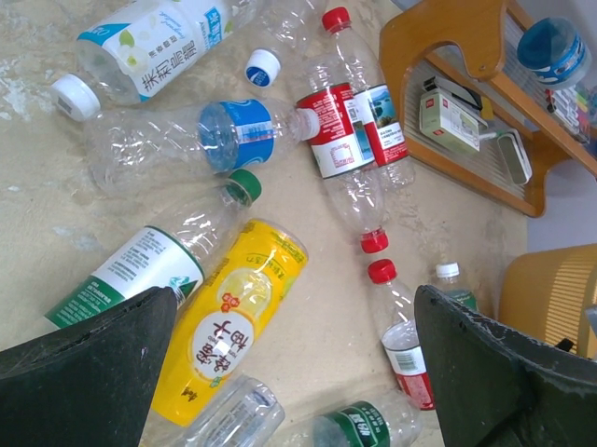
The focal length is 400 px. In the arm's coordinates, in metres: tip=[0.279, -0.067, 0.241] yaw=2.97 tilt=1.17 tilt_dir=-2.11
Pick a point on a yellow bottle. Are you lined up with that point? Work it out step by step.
Yellow bottle: at (234, 304)
Spot straight below the gripper: (116, 298)
Offset right in the picture ≈ 0.073 m
Offset up in the picture ≈ -0.004 m
Picture right, in the arm's axes = (cos(yaw), sin(yaw)) = (cos(2.97), sin(2.97)) = (-0.985, 0.171)
Picture up, in the arm's axes = (-sin(yaw), cos(yaw)) = (-0.171, -0.985)
Move = offset right × picture right + offset up × picture up = 0.073 × (-0.985, 0.171) + (-0.004) × (-0.171, -0.985) = (-0.071, 0.016) m
New position = tip + move = (0.279, -0.067) + (-0.071, 0.016) = (0.208, -0.051) m
Distance to move = √((-0.071)² + 0.016²) = 0.073 m
Lined up (within 0.02 m)? 0.073 ≥ 0.02, so no
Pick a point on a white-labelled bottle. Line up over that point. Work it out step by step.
White-labelled bottle: at (146, 42)
Spot straight below the gripper: (116, 298)
Offset right in the picture ≈ -0.015 m (as if seen from straight overhead; perspective puts the point's pixel right of the landing spot)
Offset up in the picture ≈ 0.185 m
Picture right, in the arm's axes = (cos(yaw), sin(yaw)) = (cos(2.97), sin(2.97)) = (-0.985, 0.171)
Picture up, in the arm's axes = (-sin(yaw), cos(yaw)) = (-0.171, -0.985)
Move = offset right × picture right + offset up × picture up = -0.015 × (-0.985, 0.171) + 0.185 × (-0.171, -0.985) = (-0.017, -0.185) m
New position = tip + move = (0.279, -0.067) + (-0.017, -0.185) = (0.262, -0.252) m
Distance to move = √((-0.017)² + (-0.185)²) = 0.186 m
Lined up already (within 0.02 m)? 0.186 ≥ 0.02, so no
